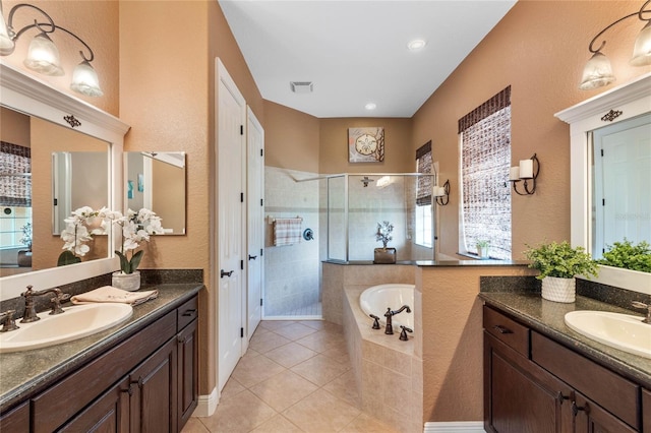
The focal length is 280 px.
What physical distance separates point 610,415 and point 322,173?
3986mm

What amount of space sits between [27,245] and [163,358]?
0.85 meters

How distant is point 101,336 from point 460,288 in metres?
1.80

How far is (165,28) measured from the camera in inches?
74.9

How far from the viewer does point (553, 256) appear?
4.90 ft

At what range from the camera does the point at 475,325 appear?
1.69 meters

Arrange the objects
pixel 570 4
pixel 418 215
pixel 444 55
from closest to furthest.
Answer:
pixel 570 4
pixel 444 55
pixel 418 215

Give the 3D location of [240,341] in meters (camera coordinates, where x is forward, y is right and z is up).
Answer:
(2.65, -0.82, -1.20)

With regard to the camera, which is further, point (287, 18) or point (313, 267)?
point (313, 267)

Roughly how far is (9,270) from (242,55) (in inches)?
97.1

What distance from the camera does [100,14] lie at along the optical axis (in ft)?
5.78

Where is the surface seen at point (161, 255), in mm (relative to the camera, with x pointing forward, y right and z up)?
(1896, -1132, -270)

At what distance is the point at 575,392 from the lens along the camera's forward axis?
1.06 metres

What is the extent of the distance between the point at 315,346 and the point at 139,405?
1858 mm

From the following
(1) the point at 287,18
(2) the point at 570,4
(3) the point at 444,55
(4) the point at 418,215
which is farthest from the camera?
(4) the point at 418,215

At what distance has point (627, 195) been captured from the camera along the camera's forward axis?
140cm

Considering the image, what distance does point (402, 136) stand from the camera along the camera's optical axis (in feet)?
14.8

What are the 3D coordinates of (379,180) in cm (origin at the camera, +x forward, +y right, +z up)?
(411, 81, 54)

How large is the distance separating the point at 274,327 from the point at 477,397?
7.64 ft

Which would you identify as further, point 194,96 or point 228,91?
point 228,91

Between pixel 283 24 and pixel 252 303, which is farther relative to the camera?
pixel 252 303

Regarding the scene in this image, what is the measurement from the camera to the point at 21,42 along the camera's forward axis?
1324mm

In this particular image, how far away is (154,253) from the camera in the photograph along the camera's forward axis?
1.89 m
